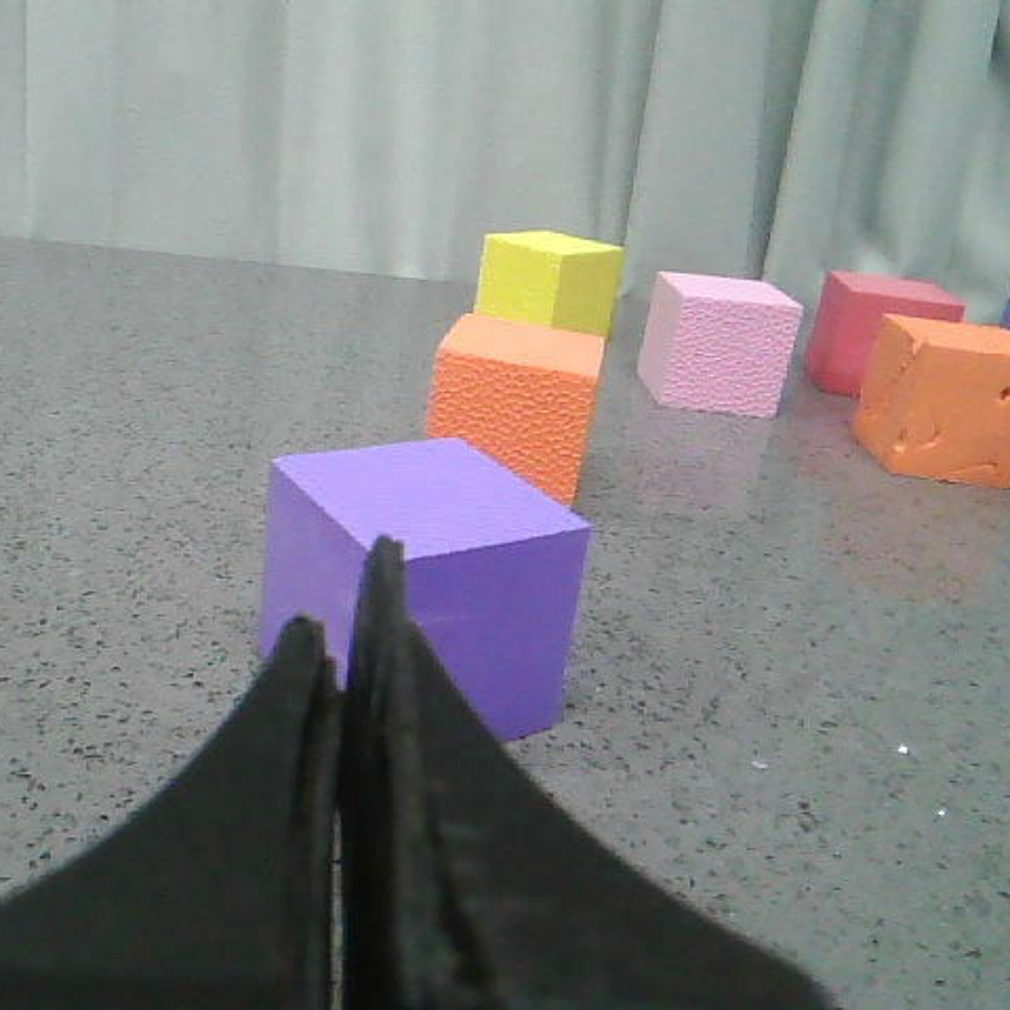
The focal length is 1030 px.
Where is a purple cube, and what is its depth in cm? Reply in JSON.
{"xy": [493, 548], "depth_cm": 23.6}
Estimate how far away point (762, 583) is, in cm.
36.1
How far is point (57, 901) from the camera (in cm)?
6.2
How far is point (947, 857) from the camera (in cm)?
24.2
